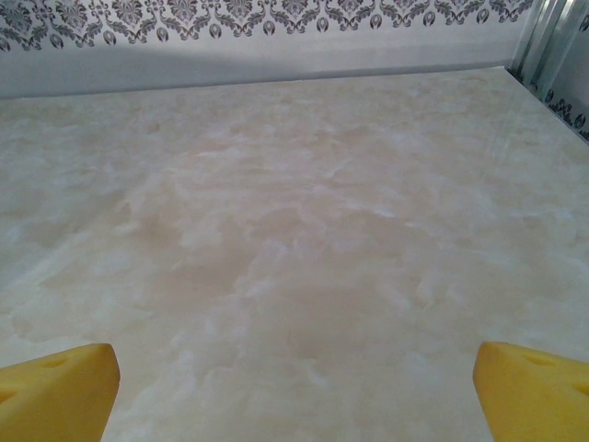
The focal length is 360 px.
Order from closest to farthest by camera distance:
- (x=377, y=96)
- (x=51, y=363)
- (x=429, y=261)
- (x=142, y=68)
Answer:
1. (x=51, y=363)
2. (x=429, y=261)
3. (x=377, y=96)
4. (x=142, y=68)

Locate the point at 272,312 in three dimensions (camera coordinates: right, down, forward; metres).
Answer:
(-0.012, 0.048, 0.197)

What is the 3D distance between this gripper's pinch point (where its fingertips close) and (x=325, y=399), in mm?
85

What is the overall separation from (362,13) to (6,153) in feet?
1.248

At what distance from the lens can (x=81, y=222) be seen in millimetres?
254

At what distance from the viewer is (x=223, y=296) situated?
8.13 inches

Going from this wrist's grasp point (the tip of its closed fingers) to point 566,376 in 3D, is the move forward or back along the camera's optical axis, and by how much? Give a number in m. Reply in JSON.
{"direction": "back", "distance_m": 0.021}

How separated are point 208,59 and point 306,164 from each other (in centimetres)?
22.3

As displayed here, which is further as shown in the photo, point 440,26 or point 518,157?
point 440,26

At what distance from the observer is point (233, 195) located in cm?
26.7

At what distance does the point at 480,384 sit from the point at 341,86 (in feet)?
1.139

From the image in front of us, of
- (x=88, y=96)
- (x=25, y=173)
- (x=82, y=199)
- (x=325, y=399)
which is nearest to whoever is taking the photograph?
(x=325, y=399)

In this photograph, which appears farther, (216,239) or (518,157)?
(518,157)

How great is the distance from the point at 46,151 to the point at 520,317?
1.256ft

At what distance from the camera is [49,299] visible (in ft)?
0.686

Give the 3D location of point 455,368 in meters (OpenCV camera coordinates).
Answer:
(0.077, 0.069, 0.171)

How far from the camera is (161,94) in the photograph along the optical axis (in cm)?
39.0

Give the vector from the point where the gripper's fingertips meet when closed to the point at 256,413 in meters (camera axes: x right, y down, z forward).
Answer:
(-0.018, 0.050, 0.068)

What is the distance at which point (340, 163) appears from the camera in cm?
28.9

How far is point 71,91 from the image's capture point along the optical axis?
43.4 centimetres

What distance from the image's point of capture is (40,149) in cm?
32.3

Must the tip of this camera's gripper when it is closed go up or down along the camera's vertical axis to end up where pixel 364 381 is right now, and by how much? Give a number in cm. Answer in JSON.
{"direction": "down", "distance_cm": 3.8}

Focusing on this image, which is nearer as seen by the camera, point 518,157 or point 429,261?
point 429,261

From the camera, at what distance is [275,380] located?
17.1 centimetres

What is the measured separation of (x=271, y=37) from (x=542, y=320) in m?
0.376

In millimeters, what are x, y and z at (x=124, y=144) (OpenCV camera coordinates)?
(-153, -73, 323)
